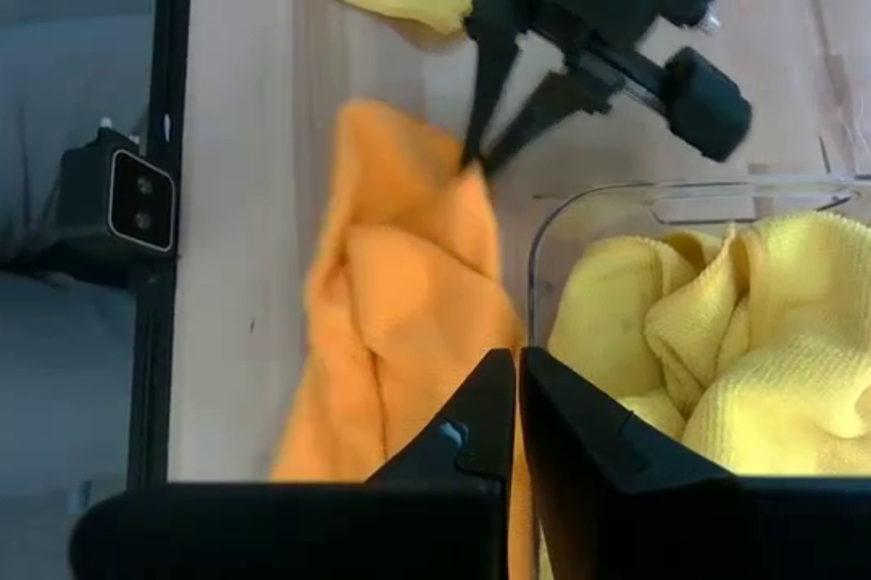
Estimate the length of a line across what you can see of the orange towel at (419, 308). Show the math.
Actual size ≈ 10.9 cm
Edge pixels: (306, 288), (520, 327)
Size in the image = √((520 − 306)² + (327 − 288)²) = 218 px
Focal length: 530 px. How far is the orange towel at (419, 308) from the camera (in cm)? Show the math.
Distance = focal length × actual size / size in the image = 530 × 10.9 / 218 = 26.5 cm
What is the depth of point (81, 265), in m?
0.266
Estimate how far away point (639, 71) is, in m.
0.227
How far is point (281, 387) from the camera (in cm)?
27.2
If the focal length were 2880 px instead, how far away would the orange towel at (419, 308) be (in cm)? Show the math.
Distance = focal length × actual size / size in the image = 2880 × 10.9 / 218 = 144.0 cm
